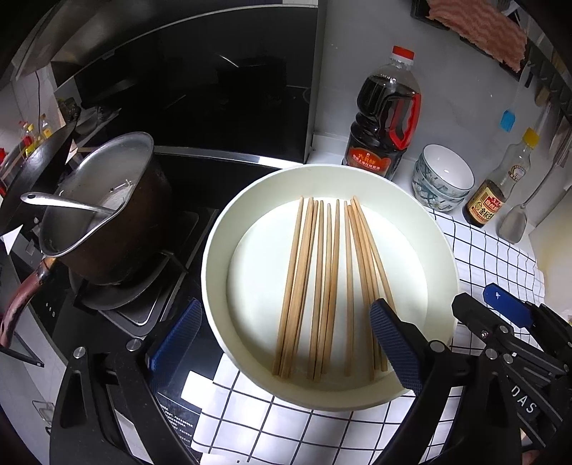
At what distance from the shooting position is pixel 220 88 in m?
0.30

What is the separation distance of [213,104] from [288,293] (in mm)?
342

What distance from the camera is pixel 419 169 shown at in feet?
1.07

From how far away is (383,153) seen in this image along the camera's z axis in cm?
29.6

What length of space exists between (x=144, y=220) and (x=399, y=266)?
1.029 ft

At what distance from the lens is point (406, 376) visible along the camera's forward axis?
0.07 meters

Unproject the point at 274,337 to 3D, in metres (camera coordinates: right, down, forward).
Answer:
(-0.013, 0.105, 0.219)

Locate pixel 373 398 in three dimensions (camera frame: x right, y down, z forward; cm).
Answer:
(7.6, 14.0, 14.4)

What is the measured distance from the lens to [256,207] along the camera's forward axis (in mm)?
284

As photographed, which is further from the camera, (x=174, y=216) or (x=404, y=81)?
(x=174, y=216)

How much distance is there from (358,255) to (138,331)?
31.0 centimetres

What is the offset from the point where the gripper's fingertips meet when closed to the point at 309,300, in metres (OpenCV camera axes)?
(0.026, 0.035, 0.112)

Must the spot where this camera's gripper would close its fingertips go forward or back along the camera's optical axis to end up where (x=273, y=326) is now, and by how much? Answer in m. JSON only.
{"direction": "forward", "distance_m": 0.095}

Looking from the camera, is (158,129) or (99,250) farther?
(158,129)

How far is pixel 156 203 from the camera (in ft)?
0.68

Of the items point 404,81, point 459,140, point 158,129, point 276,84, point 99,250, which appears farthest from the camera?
point 158,129

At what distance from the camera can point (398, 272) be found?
0.869ft

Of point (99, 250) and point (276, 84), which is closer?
point (99, 250)

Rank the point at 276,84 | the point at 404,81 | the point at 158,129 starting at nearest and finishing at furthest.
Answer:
the point at 404,81
the point at 276,84
the point at 158,129

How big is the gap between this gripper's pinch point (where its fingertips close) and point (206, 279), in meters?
0.10

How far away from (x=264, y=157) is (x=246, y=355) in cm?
34.5

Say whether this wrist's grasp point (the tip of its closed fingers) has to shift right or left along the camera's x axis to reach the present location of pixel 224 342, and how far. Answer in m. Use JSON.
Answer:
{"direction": "left", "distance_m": 0.051}

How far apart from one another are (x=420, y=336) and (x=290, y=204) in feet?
0.87

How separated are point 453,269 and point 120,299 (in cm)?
41.0

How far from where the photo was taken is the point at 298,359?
0.21 meters

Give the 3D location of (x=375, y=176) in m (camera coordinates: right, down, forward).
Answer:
(0.126, -0.088, 0.280)

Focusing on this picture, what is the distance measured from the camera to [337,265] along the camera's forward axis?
266 millimetres
